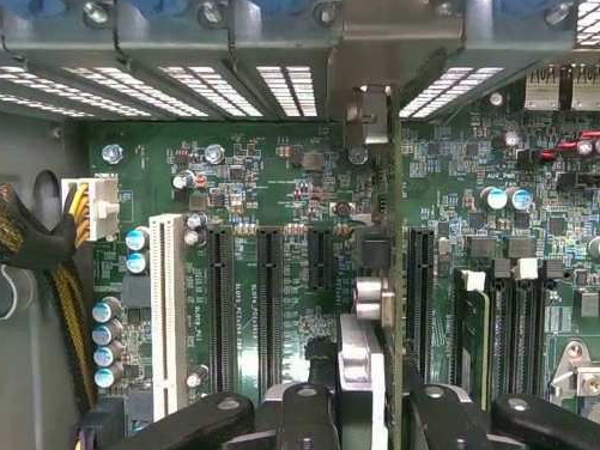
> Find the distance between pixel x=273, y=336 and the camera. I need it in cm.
That's 20.0 cm.
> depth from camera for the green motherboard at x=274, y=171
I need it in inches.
About 7.6 in from the camera.
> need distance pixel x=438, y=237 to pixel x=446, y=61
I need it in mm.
It comes to 111 mm.
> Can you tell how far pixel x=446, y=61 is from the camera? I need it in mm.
Roughly 92 mm.
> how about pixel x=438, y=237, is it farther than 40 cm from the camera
no
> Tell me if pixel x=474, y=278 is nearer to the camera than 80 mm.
no
